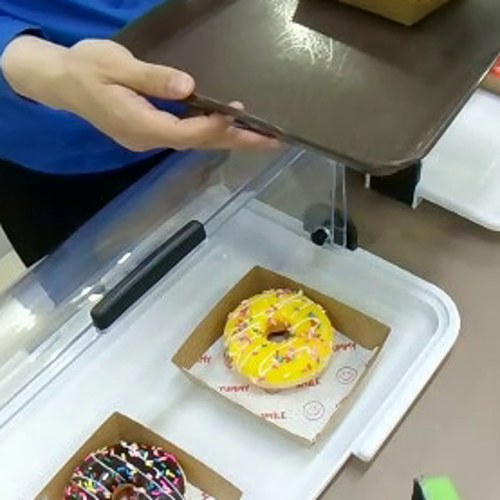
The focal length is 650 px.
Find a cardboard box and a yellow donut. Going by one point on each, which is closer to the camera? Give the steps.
Cardboard box: at (408, 9), depth ≈ 47.8 cm
Yellow donut: at (278, 334), depth ≈ 55.7 cm
Comparison: 47.8 < 55.7
Answer: cardboard box
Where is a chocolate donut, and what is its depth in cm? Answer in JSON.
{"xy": [127, 488], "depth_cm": 46.6}
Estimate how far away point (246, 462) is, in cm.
50.6
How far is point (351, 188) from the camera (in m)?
0.696
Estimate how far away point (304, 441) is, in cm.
50.0
